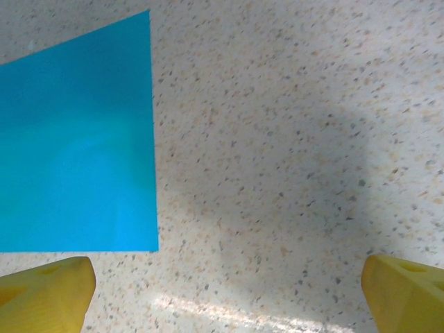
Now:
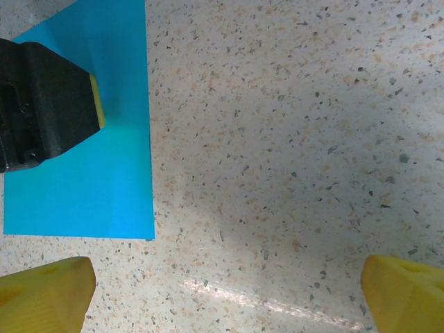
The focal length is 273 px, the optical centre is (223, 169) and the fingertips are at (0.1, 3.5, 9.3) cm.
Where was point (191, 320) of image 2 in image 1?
[193, 320]
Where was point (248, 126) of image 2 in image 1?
[243, 155]
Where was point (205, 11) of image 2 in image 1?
[206, 58]
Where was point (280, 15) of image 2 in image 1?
[269, 69]
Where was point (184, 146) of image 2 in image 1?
[186, 170]
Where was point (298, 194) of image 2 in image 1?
[285, 210]
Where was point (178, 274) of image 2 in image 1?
[181, 280]
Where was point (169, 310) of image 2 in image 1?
[172, 313]
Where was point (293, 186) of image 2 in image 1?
[280, 204]
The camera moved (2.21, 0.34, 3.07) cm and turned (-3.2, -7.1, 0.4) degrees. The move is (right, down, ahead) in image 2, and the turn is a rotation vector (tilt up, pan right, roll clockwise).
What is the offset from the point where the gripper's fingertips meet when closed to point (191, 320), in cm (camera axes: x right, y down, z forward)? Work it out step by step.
Match in image 1: (193, 320)
Lens distortion: small
Corrected for the turn = (193, 320) rotated by (3.2, 7.1, -0.4) degrees = (228, 300)
Parallax in x = 228 - 191 = 37 px
Pixels from centre = 228 - 223 = 5 px
Depth = (focal length * move right - pixels from centre * move ahead) / parallax = (273 * 2.21 - 5 * 3.07) / 37 = (603.33 - 15.35) / 37 = 587.98 / 37 = 15.9 cm
Right of the camera = (x - centre x) * depth / focal length = (191 - 223) * 15.9 / 273 = -1.9 cm
Down from the camera = (y - centre y) * depth / focal length = (320 - 169) * 15.9 / 273 = 8.8 cm
Offset = (right, down, depth) - fingertips = (-1.9, 8.8, 15.9) - (0.1, 3.5, 9.3) = (-2.0, 5.3, 6.6) cm
Between the fingers? no
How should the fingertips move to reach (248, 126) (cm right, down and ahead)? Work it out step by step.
Match in image 1: (243, 155)
Lens distortion: small
Corrected for the turn = (243, 155) rotated by (3.2, 7.1, -0.4) degrees = (278, 139)
Parallax in x = 278 - 248 = 30 px
Pixels from centre = 278 - 223 = 55 px
Depth = (focal length * move right - pixels from centre * move ahead) / parallax = (273 * 2.21 - 55 * 3.07) / 30 = (603.33 - 168.85) / 30 = 434.48 / 30 = 14.5 cm
Right of the camera = (x - centre x) * depth / focal length = (248 - 223) * 14.5 / 273 = 1.3 cm
Down from the camera = (y - centre y) * depth / focal length = (126 - 169) * 14.5 / 273 = -2.3 cm
Offset = (right, down, depth) - fingertips = (1.3, -2.3, 14.5) - (0.1, 3.5, 9.3) = (1.2, -5.8, 5.2) cm
Between the fingers? no
